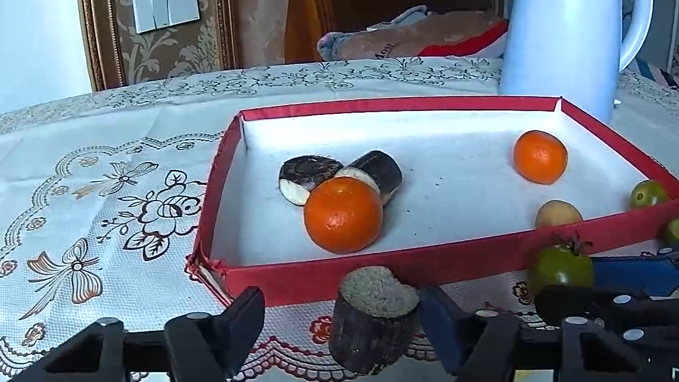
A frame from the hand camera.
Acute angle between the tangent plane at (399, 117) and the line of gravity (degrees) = 18
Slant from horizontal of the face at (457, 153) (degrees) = 2
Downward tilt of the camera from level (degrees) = 31
